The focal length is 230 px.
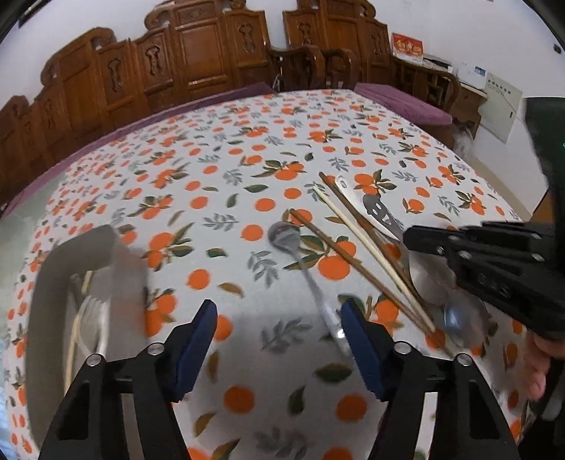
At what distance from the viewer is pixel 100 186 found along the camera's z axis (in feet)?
1.024

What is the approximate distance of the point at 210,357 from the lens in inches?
5.62

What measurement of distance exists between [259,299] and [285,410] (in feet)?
0.288

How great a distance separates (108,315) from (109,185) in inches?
11.80

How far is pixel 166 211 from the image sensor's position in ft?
0.816

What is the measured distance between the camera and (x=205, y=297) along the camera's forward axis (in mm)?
177

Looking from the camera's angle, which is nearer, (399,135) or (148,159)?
(148,159)

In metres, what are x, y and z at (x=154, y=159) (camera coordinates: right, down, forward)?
(-0.221, -0.127, 0.344)

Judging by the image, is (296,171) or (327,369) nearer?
(327,369)

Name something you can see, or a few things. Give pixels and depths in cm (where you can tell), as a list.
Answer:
- steel tray [55, 289]
- fork [92, 319]: 14.9 cm

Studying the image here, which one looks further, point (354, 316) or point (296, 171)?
point (296, 171)

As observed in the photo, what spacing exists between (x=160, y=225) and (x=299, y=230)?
0.154 m

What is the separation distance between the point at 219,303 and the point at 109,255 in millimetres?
131

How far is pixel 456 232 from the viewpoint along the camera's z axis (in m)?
0.131

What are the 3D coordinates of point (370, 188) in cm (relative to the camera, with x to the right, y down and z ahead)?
(10.6, -5.1, 26.2)

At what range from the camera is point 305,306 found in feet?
0.555

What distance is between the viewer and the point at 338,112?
0.443 metres

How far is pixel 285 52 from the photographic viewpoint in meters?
0.724
